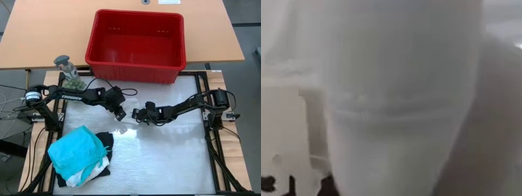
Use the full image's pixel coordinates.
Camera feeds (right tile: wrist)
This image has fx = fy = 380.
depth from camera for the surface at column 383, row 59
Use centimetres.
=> 11.4cm
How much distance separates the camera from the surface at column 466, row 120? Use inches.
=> 4.4in
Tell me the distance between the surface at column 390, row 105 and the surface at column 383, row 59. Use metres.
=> 0.013m
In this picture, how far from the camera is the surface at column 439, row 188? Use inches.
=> 4.4in
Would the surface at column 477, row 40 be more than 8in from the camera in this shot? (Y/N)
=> N
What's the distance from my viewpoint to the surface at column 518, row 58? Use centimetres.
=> 10.9cm
